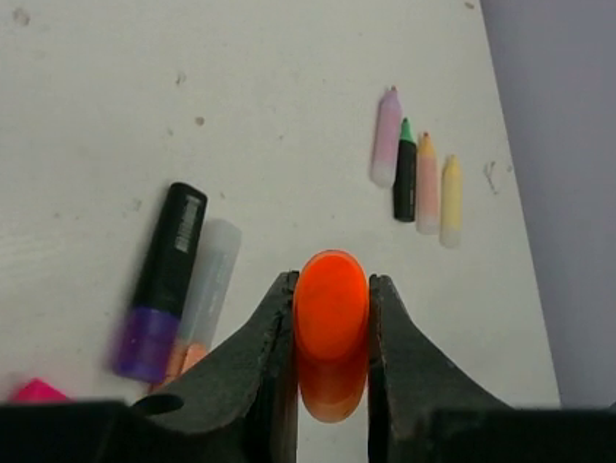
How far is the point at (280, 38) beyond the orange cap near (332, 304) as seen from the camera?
about 30.6 centimeters
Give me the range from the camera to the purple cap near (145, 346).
about 29.2 centimeters
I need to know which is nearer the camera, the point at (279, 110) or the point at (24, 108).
the point at (24, 108)
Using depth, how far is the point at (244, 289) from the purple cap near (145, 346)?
about 8.5 centimeters
